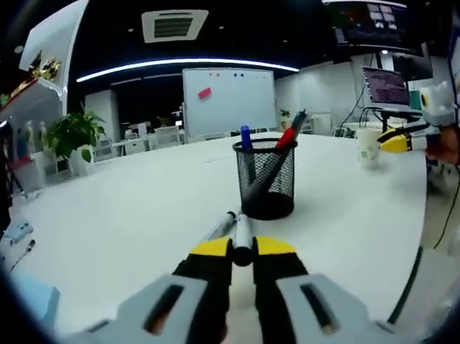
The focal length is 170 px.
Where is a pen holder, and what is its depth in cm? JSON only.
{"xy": [265, 165], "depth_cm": 19.2}
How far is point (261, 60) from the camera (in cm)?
437.0
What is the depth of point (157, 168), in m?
0.53
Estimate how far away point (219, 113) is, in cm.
139.7
